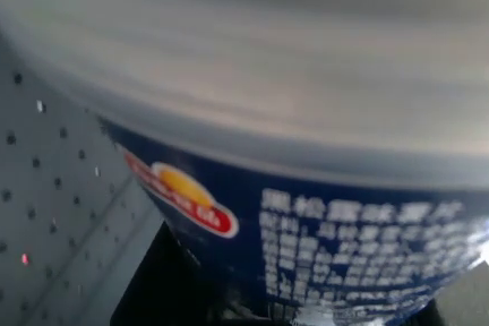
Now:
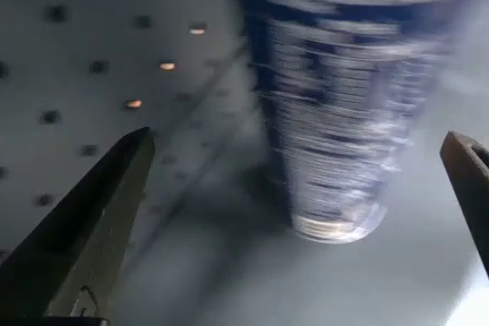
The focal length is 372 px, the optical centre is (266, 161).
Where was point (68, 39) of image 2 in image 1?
[41, 172]
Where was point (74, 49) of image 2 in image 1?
[44, 176]
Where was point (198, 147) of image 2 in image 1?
[126, 218]
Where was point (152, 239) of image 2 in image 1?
[97, 284]
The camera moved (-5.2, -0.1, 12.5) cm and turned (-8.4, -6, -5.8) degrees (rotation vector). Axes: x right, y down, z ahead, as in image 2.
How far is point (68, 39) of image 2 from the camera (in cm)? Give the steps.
Match in image 1: (41, 172)
Lens distortion: small
Corrected for the turn = (41, 172) rotated by (8.4, 6, 5.8) degrees = (92, 98)
Disparity in y = 98 − 39 = 59 px
Pixels from centre = 98 − 161 = -63 px
Depth = (focal length × move down − pixels from centre × move ahead) / disparity = (372 × (-0.1) − (-63) × 12.5) / 59 = (-37.2 − (-787.5)) / 59 = 750.3 / 59 = 12.7 cm
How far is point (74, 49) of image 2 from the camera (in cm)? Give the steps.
Match in image 1: (44, 176)
Lens distortion: small
Corrected for the turn = (44, 176) rotated by (8.4, 6, 5.8) degrees = (95, 102)
Disparity in y = 102 − 49 = 53 px
Pixels from centre = 102 − 161 = -59 px
Depth = (focal length × move down − pixels from centre × move ahead) / disparity = (372 × (-0.1) − (-59) × 12.5) / 53 = (-37.2 − (-737.5)) / 53 = 700.3 / 53 = 13.2 cm
